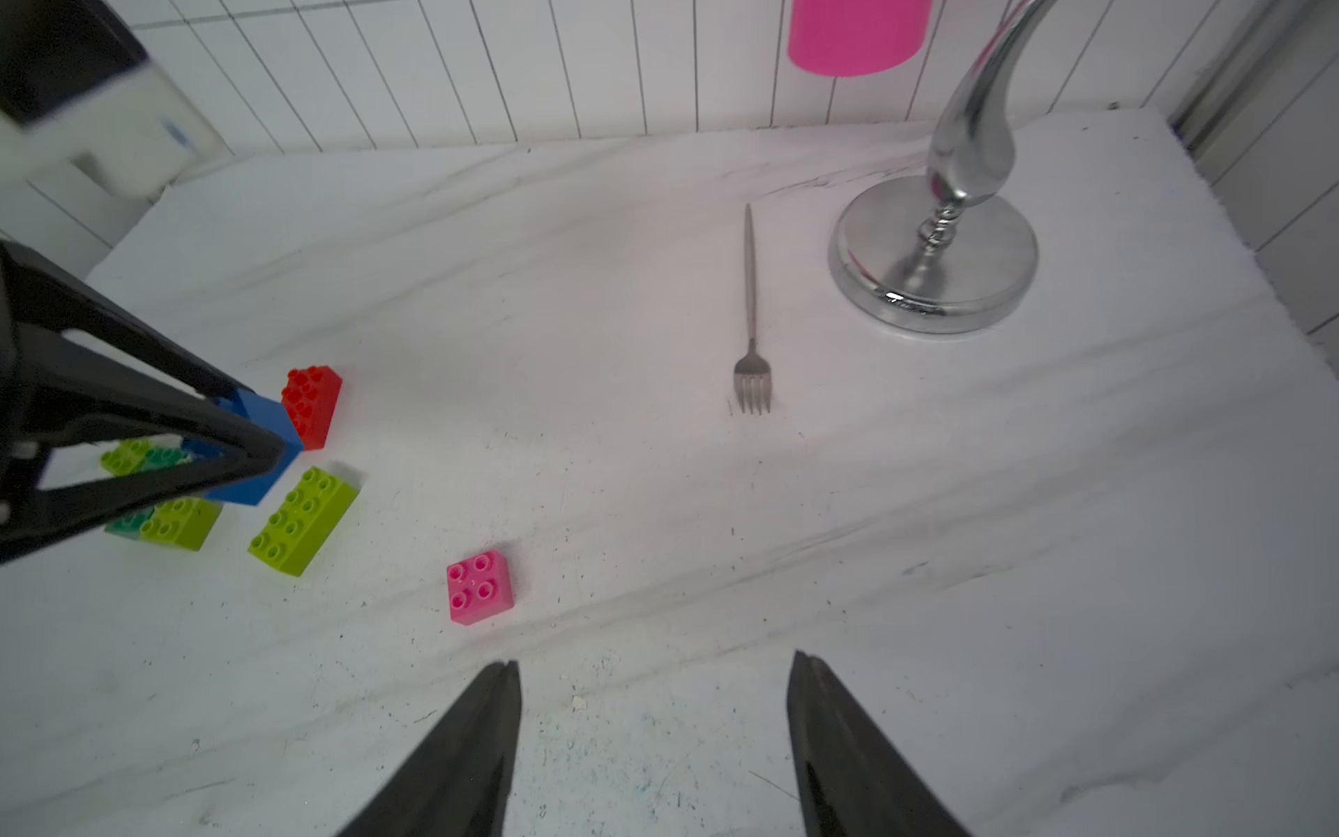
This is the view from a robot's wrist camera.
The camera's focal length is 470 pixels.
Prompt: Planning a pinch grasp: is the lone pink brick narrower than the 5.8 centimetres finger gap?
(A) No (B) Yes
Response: B

